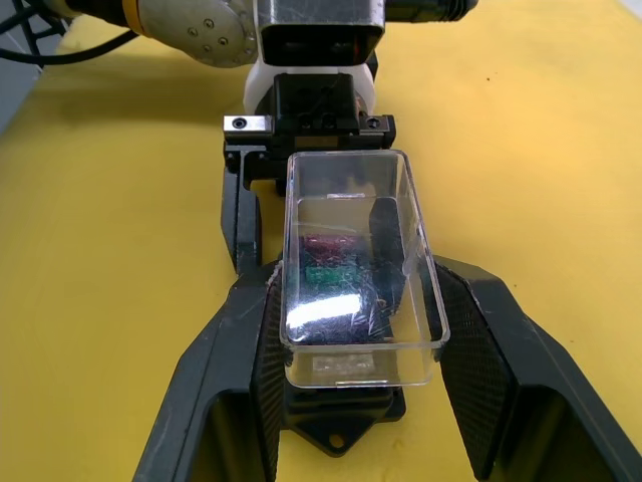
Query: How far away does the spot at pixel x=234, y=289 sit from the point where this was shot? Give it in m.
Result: Around 0.080 metres
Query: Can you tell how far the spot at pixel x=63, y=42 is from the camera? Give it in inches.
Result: Around 10.6 inches
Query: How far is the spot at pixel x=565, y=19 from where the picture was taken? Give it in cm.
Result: Around 38.8 centimetres
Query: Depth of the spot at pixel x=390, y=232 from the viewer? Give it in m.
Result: Around 0.111 metres
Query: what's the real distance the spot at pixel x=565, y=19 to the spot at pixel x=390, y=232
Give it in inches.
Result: Around 16.2 inches
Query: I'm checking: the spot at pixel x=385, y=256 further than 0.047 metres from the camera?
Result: Yes
